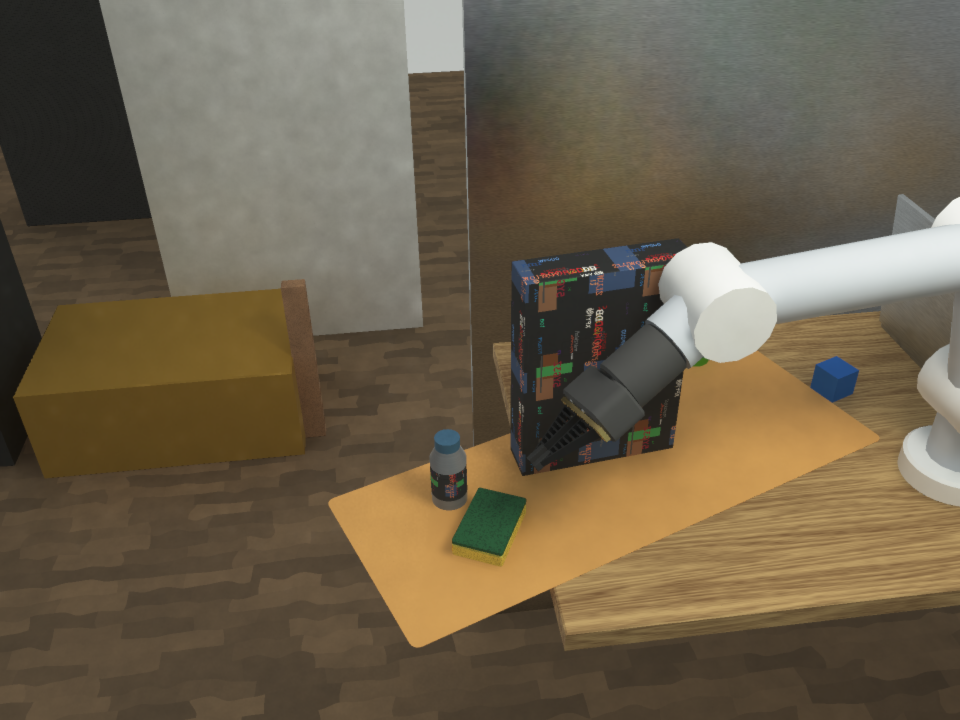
Tell me if the cube at (834,379) is nearer to the camera than 60 centimetres. Return a boolean.
false

Now determine: the sponge at (489,527) or the surface at (138,148), which is farther from the camera?
the surface at (138,148)

From where the camera is, is the surface at (90,581) the more distant one compared to the bottle at (448,471)? Return a boolean.
true

